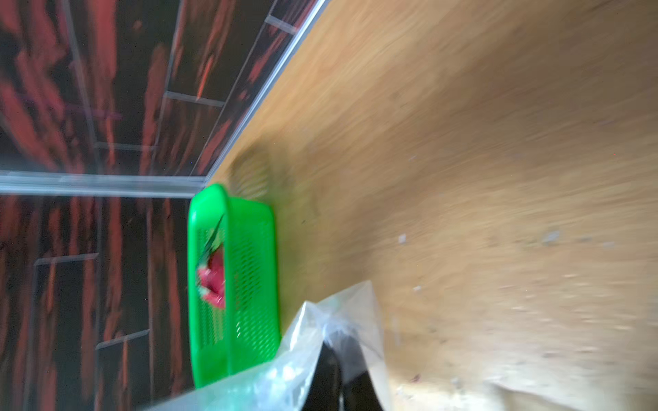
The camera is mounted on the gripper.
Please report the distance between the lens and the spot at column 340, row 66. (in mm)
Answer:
293 millimeters
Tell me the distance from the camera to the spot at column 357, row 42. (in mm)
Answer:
271 millimeters
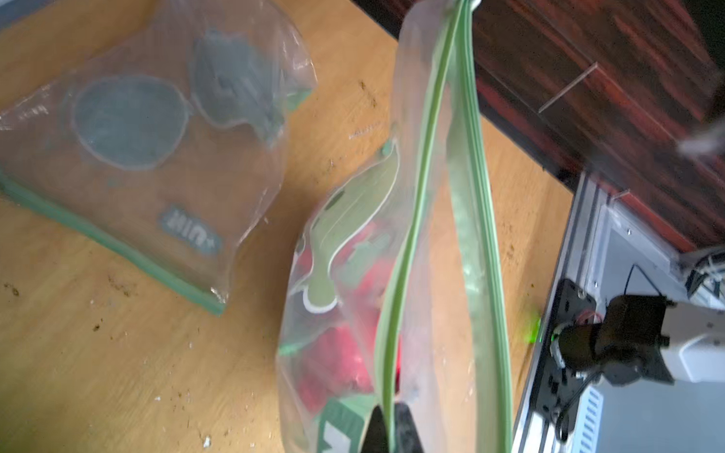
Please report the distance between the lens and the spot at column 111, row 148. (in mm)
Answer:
344 millimeters
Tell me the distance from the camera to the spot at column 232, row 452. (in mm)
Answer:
308 millimeters
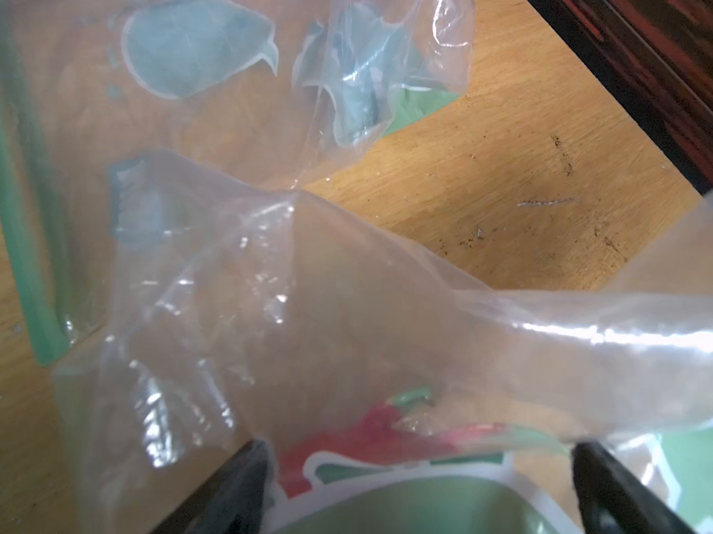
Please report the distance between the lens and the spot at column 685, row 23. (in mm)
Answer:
283 millimeters
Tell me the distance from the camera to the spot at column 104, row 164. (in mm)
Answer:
225 millimeters
